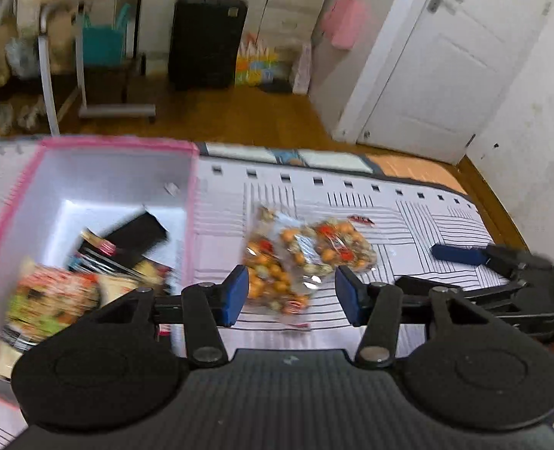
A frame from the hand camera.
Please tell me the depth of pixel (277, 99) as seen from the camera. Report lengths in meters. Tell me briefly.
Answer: From the lens, pixel (277, 99) is about 1.516 meters away.
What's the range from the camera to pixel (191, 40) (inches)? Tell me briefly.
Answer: The camera sees pixel (191, 40) at a depth of 44.0 inches.
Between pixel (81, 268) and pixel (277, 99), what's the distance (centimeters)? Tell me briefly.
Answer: Pixel (81, 268) and pixel (277, 99) are 148.9 centimeters apart.
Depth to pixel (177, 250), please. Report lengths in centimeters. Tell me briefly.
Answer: The distance between the lens and pixel (177, 250) is 33.2 centimeters.
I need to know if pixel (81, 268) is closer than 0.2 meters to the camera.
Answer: no
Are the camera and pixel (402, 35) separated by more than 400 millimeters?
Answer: yes
